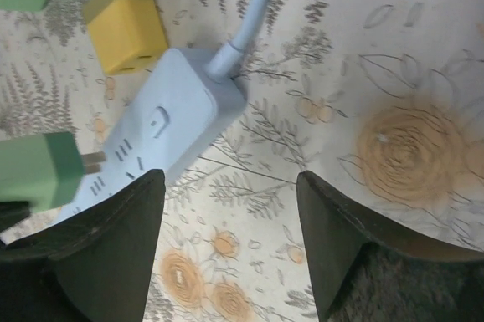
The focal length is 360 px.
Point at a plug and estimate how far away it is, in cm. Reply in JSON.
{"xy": [32, 167], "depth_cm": 15.9}
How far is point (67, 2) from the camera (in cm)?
27.2
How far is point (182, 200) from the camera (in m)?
0.23
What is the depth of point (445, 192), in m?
0.14
